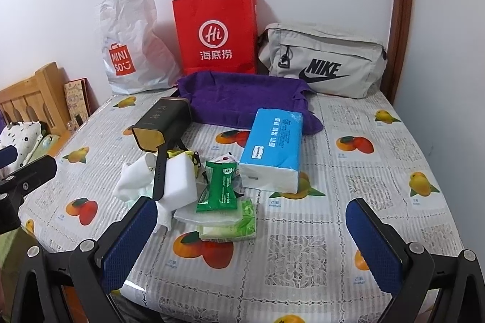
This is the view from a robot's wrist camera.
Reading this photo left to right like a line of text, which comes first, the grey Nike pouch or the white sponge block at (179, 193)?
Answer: the white sponge block
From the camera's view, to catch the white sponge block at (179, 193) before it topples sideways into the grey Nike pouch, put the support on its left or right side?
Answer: right
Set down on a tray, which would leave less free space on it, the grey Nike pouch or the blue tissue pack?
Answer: the grey Nike pouch
